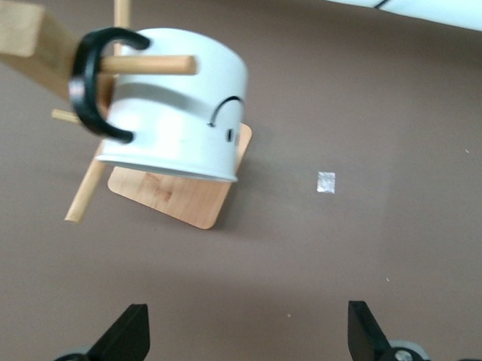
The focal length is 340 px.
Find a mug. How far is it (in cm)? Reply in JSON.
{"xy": [173, 124], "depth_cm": 19.9}
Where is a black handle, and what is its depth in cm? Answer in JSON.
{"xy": [95, 41], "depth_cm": 17.0}
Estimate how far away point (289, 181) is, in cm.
48.9
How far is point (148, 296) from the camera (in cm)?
46.6
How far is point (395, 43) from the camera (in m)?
0.517
